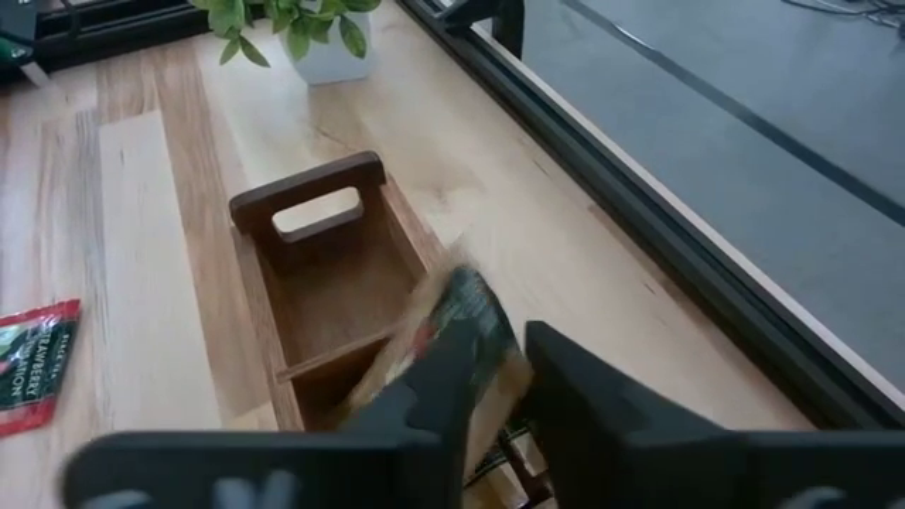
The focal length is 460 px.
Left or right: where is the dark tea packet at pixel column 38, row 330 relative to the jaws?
left
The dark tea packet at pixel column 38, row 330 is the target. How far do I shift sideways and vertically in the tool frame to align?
Left by 22.1 centimetres, down by 6.0 centimetres.
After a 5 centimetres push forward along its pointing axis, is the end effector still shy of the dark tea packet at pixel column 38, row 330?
Yes.
